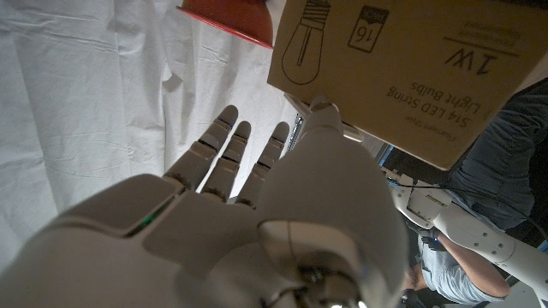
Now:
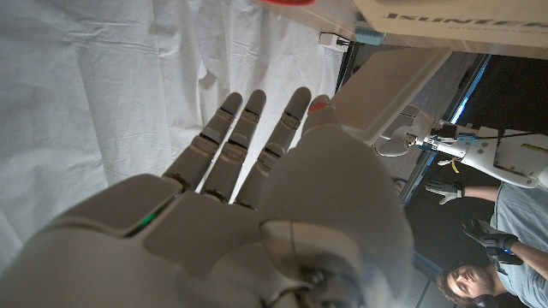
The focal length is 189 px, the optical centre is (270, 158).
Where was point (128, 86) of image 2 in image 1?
[79, 83]
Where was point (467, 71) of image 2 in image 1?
hidden
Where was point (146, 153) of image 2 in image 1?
[99, 152]
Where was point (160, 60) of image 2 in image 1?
[120, 58]
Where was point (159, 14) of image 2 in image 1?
[121, 12]
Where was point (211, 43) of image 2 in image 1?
[178, 46]
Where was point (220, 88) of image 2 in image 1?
[185, 91]
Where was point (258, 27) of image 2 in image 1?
[228, 36]
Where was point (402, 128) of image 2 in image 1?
hidden
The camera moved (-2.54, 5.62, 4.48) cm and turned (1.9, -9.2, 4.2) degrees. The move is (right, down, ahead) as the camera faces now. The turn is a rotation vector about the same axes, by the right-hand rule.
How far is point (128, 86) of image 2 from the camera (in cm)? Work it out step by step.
Match in image 1: (79, 83)
Lens distortion: small, but non-square pixels can throw off triangulation
Estimated depth ≈ 53.4 cm
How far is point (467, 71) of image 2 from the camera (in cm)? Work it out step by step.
Match in image 1: hidden, so can't triangulate
Estimated depth ≈ 143.8 cm
